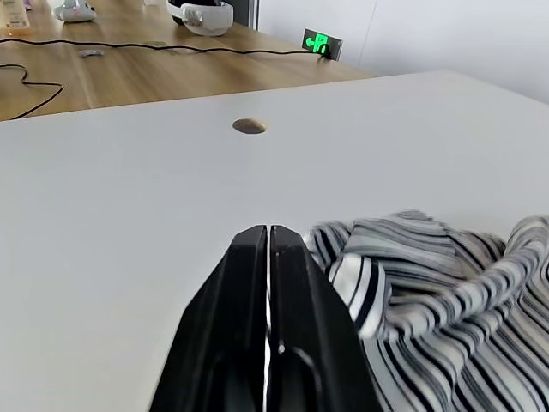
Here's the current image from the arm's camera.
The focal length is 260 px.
How far back from the lens is the point at (477, 261)? (Unit: inches) No need to be exact. Tell me briefly.
Around 8 inches.
Along the viewing direction, how far away is the wooden desk at (103, 77)? (Unit: inches) No need to be exact. Tell me briefly.
It's about 17 inches away.
From where this photo was taken, how far away is the point at (143, 269)? (Unit: inches) No need to be exact. Tell me briefly.
Its depth is about 7 inches.
Distance of the point at (83, 62) from the lens? (Unit: inches) No need to be exact. Tell me briefly.
I'd estimate 19 inches.
Quick one: the point at (310, 258) or the point at (180, 156), which is farther out from the camera? Tell me briefly.
My answer is the point at (180, 156).
I need to know which is nearer the camera, the point at (190, 20) or the point at (478, 386). Tell me briefly.
It looks like the point at (478, 386) is nearer.
What is the Euclidean distance between the wooden desk at (103, 77) and the point at (190, 20)? (Unit: inches) No need to be exact. Tell me briefly.
About 17 inches.
